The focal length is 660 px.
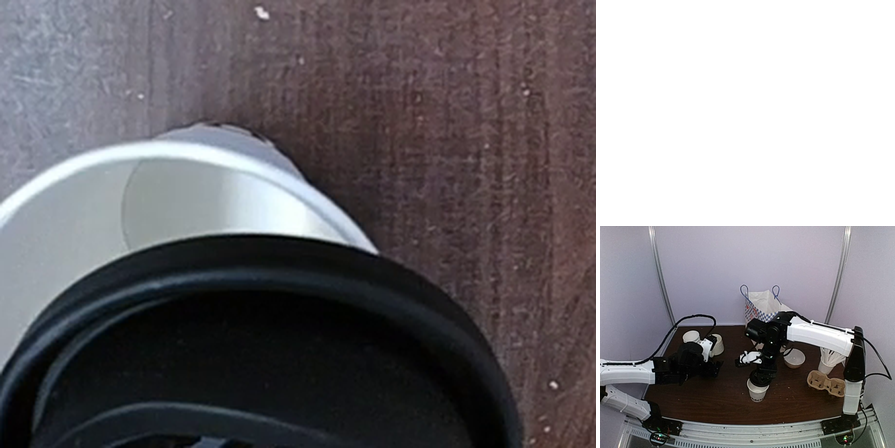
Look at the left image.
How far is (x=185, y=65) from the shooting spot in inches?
8.14

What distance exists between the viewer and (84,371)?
3.09 inches

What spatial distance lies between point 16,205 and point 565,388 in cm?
22.6

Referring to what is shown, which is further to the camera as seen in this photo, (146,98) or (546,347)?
(546,347)

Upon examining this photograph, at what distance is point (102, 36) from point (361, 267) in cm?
15.4

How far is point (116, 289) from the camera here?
8.0 centimetres

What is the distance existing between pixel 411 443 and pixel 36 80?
0.181 meters

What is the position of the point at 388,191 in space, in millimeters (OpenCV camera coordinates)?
(31, -11, 222)

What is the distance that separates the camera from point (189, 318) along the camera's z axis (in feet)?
0.263

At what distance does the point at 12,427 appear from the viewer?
0.287 ft

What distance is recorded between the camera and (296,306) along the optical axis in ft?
0.273

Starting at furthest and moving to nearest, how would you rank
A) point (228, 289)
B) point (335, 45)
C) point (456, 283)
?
point (456, 283)
point (335, 45)
point (228, 289)

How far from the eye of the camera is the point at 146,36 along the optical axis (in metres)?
0.203

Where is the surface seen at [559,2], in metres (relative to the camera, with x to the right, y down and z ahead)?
(0.091, -0.073, 0.206)

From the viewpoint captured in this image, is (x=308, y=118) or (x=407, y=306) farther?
(x=308, y=118)

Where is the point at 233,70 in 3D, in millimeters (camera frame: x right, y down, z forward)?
(-21, -49, 208)

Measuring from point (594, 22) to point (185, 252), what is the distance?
0.617ft

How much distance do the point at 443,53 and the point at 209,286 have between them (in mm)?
156

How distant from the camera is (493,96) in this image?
215 millimetres

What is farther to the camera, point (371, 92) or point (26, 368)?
point (371, 92)

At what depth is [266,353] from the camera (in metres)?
0.076

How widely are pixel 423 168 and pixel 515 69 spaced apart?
0.046m

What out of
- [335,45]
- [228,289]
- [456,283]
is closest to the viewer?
[228,289]
